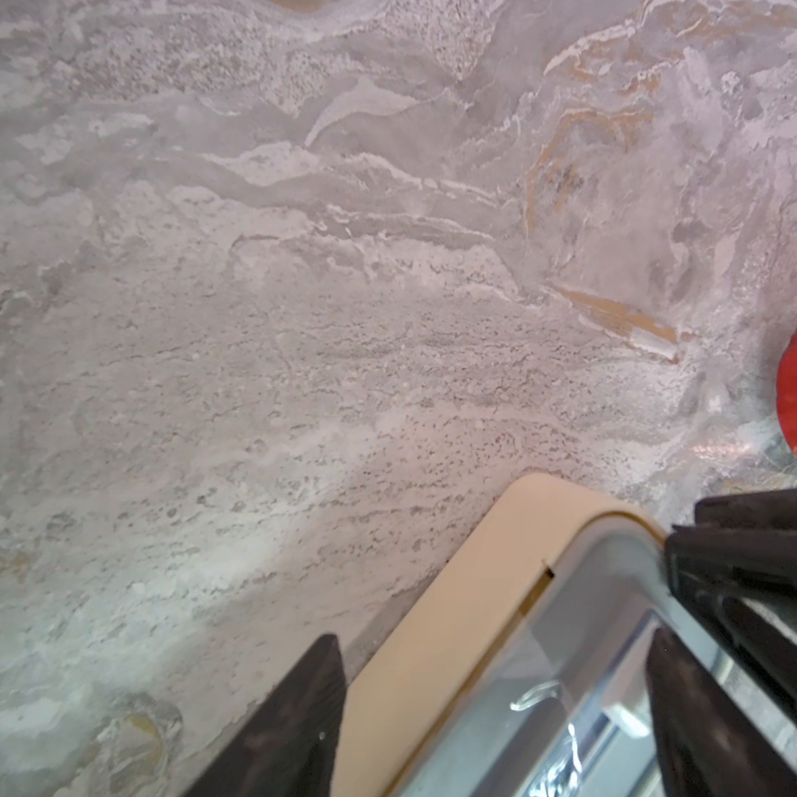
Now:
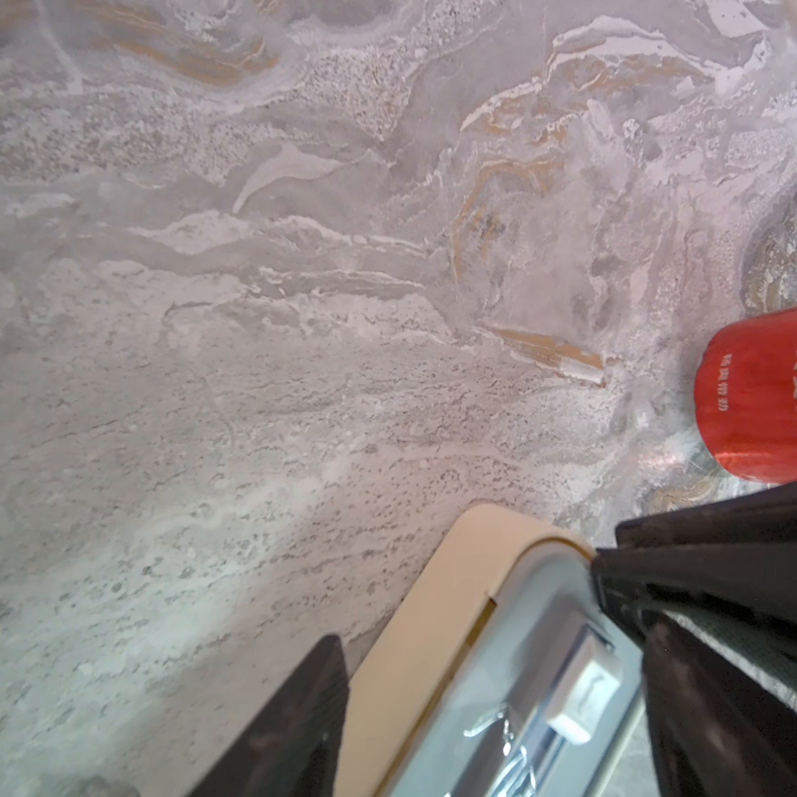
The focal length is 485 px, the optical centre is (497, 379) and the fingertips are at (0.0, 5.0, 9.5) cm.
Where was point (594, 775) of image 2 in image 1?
[645, 770]
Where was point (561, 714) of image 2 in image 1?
[617, 702]
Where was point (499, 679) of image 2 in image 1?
[552, 654]
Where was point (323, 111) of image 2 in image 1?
[402, 44]
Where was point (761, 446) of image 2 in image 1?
out of view
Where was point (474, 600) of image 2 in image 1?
[530, 568]
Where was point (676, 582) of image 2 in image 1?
[775, 570]
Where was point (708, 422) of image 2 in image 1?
[789, 412]
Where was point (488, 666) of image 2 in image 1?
[541, 639]
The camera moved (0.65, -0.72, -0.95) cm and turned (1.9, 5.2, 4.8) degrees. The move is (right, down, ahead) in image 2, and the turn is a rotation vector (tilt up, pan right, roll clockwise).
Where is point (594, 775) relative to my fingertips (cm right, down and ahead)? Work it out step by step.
In image 1: (645, 770)
Lens distortion: small
Without the rotation = (645, 770) rotated by (-1.9, -5.2, -4.8) degrees = (634, 774)
Parallax in x = 634 - 594 = 40 px
Pixels from centre = 634 - 497 = 137 px
Depth = (focal length · move right - pixels from centre · move ahead) / parallax = (485 · 0.65 - 137 · (-0.95)) / 40 = (315.25 - (-130.15)) / 40 = 445.4 / 40 = 11.1 cm
Right of the camera ≈ 2.2 cm
Down from the camera ≈ 8.5 cm
From the fingertips = (right, down, depth) - fingertips = (2.2, 8.5, 11.1) - (0.0, 5.0, 9.5) = (2.2, 3.5, 1.6) cm
Is that point where the fingertips would close? no
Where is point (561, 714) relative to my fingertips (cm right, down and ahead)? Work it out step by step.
In image 1: (617, 702)
Lens distortion: small
Without the rotation = (617, 702) rotated by (-1.9, -5.2, -4.8) degrees = (600, 709)
Parallax in x = 600 - 561 = 39 px
Pixels from centre = 600 - 497 = 103 px
Depth = (focal length · move right - pixels from centre · move ahead) / parallax = (485 · 0.65 - 103 · (-0.95)) / 39 = (315.25 - (-97.85)) / 39 = 413.1 / 39 = 10.6 cm
Right of the camera ≈ 1.4 cm
Down from the camera ≈ 6.9 cm
From the fingertips = (right, down, depth) - fingertips = (1.4, 6.9, 10.6) - (0.0, 5.0, 9.5) = (1.4, 1.9, 1.1) cm
Is that point where the fingertips would close? no
